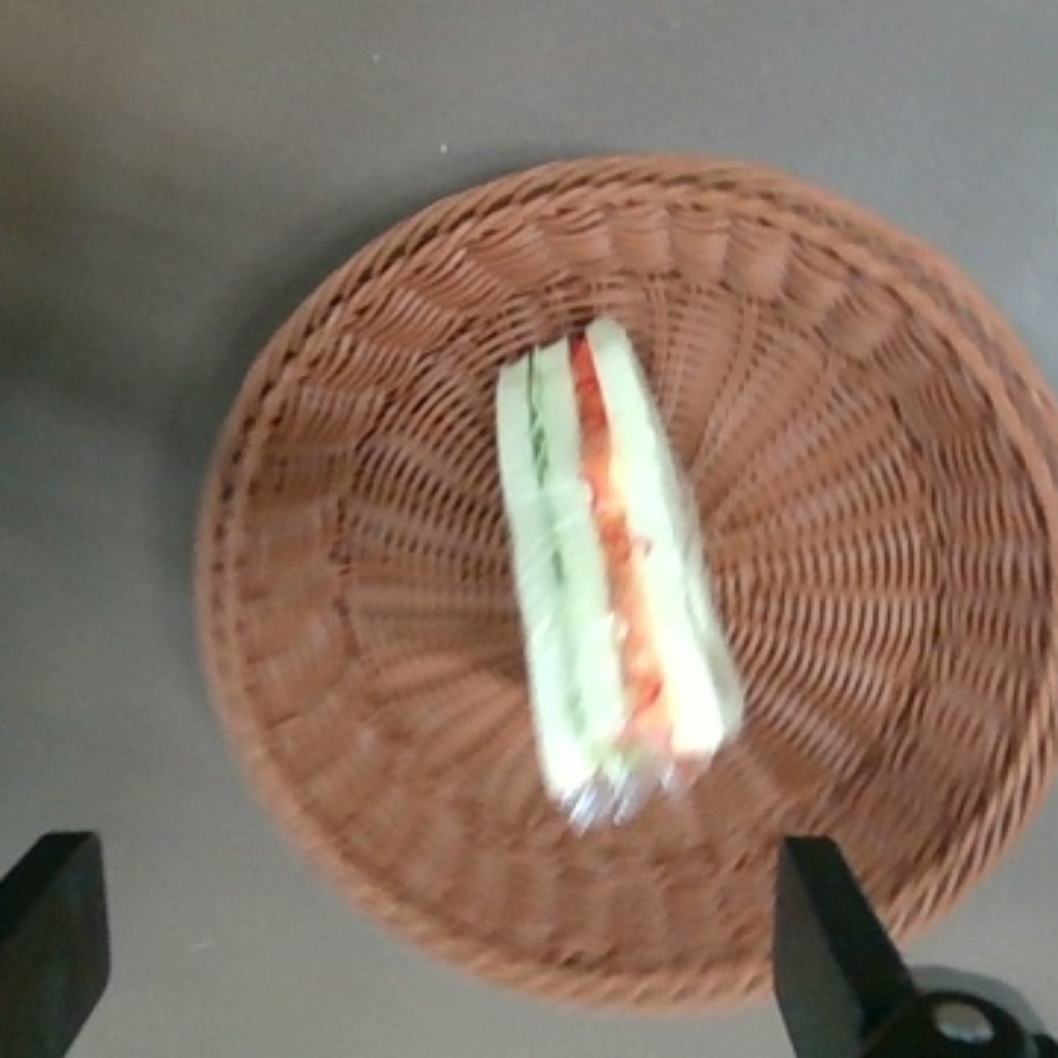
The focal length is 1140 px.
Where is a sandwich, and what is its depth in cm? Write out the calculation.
Location: (606, 574)
Endpoints: (515, 593), (700, 545)
Size in the image = √((700 − 515)² + (593 − 545)²) = 191 px
Actual size ≈ 5.8 cm
Depth = focal length × actual size / size in the image = 1140 × 5.8 / 191 = 34.6 cm
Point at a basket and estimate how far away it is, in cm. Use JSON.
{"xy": [909, 504], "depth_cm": 39.6}
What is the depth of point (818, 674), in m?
0.411
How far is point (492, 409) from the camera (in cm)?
40.2
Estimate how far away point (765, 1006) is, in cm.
46.3
